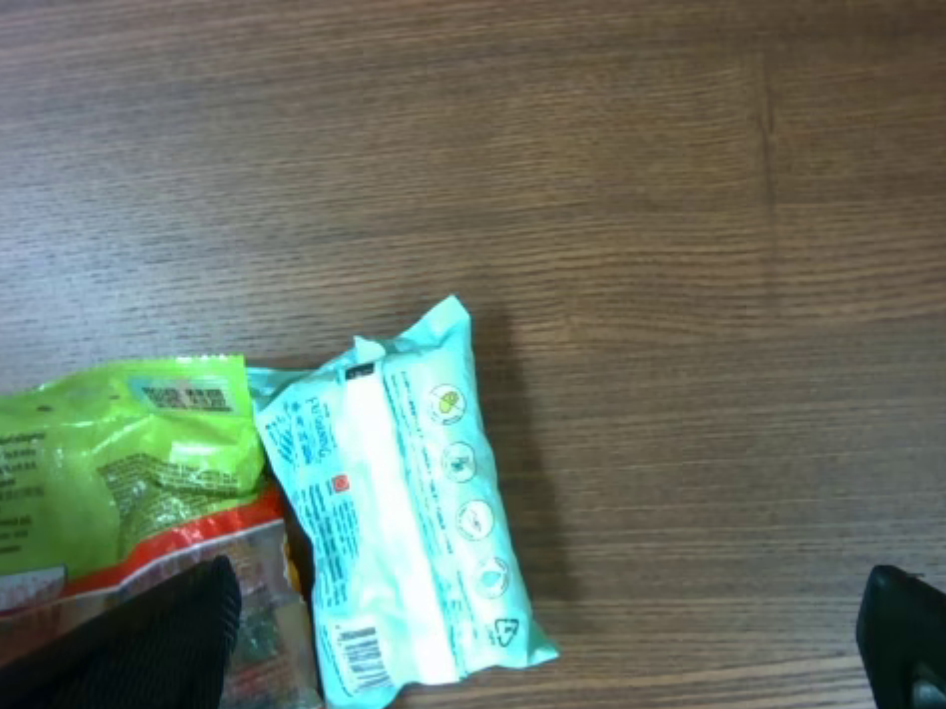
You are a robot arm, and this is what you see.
Once the image is turned upside down by a half-turn rotation, is the teal pack at column 370, row 426 on the right or left of the packet at column 90, row 486?
left
Which way, rightward or leftward in the camera's view, must the teal pack at column 370, row 426 be slid to knock into the packet at column 90, row 486?
leftward
